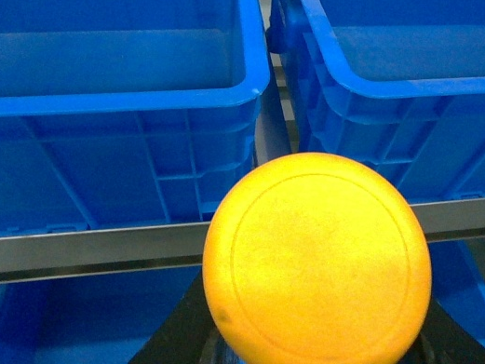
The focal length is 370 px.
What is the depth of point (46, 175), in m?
0.252
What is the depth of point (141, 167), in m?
0.256
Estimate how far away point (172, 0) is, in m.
0.493
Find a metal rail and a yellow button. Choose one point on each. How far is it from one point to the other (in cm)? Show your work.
Metal rail: at (79, 247), depth ≈ 31.0 cm
Yellow button: at (317, 259), depth ≈ 6.4 cm
Difference in the image plane ≈ 17.5 cm
Depth difference = 31.0 - 6.4 = 24.6 cm
Total distance = √(difference in the image plane² + depth difference²) = √(17.5² + 24.6²) = 30.2 cm
